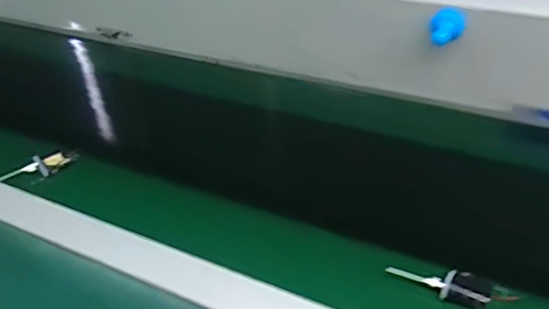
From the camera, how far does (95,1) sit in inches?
47.97

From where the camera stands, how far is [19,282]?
56.1 cm

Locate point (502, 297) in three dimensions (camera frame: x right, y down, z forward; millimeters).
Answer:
(220, 138, 518)

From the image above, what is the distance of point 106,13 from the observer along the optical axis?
1.25 metres

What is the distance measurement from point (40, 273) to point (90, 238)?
6.8 cm

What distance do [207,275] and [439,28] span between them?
390mm

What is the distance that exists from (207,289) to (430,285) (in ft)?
0.78

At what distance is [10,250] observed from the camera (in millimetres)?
565

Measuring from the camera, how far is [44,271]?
56.5 cm

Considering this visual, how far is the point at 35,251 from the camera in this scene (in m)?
0.57

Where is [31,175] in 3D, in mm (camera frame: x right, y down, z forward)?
(-336, 29, 716)

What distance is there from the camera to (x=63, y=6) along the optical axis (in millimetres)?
1166

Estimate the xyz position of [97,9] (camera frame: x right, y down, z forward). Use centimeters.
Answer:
(-43.2, -35.4, 126.9)

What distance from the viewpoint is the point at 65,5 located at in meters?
1.17

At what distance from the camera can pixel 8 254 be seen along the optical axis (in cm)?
56.5
